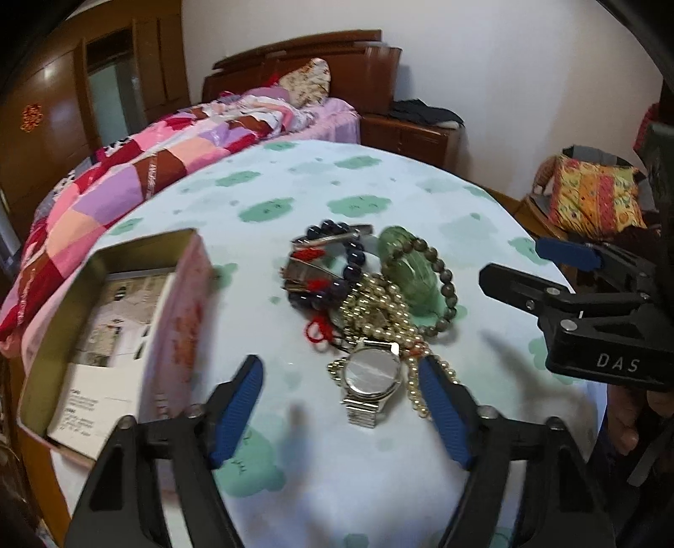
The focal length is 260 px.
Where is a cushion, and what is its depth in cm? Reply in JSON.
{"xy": [307, 84], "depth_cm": 120.7}
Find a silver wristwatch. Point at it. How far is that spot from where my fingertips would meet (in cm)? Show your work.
Where the fingertips would meet: at (339, 358), depth ≈ 13.1 cm
Silver wristwatch: at (370, 372), depth ≈ 13.6 cm
Forward = object depth - fingertip depth = 13.6 - 13.1 = 0.5 cm
Right of the fingertips ≈ 1.7 cm
Down from the fingertips ≈ 1.0 cm
Total distance = √(forward² + right² + down²) = √(0.5² + 1.7² + 1.0²) = 2.0 cm
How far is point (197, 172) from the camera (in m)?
0.38
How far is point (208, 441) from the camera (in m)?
0.06
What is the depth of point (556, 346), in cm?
6.9
